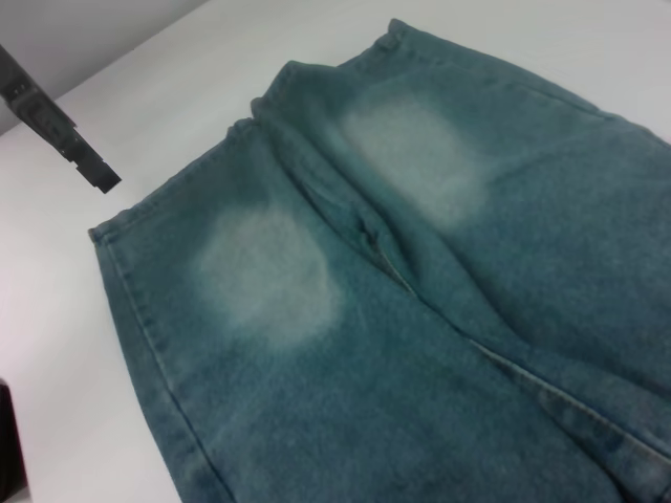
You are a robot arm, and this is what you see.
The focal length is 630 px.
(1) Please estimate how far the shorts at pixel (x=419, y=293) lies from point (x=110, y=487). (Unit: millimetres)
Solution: Close to 219 mm.
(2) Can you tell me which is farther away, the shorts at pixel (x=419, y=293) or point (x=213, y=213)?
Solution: My answer is point (x=213, y=213).
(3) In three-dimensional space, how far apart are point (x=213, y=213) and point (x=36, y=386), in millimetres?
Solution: ~184 mm
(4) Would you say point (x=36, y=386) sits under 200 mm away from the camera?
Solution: No.
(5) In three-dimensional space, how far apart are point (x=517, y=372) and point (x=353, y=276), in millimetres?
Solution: Approximately 125 mm.
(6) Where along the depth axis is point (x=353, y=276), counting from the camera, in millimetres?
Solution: Around 408 mm.
